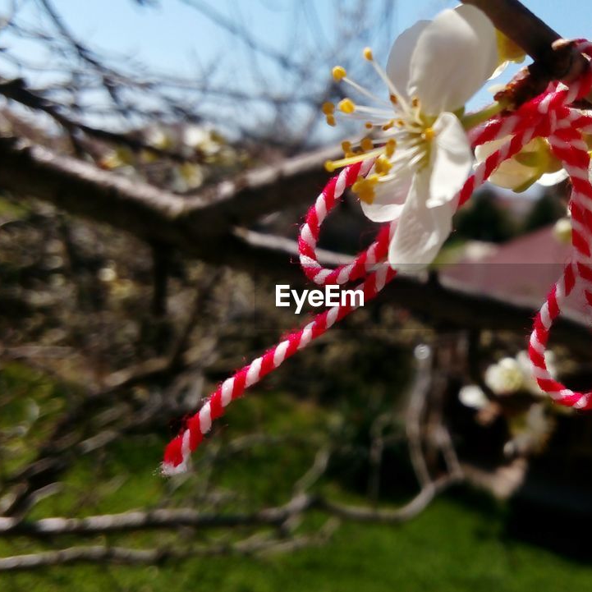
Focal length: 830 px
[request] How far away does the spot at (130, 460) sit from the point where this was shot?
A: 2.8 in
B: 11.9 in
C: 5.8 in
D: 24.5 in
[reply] B
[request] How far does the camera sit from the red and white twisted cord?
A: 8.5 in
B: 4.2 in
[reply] B
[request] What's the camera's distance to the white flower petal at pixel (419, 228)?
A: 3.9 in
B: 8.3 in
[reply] A
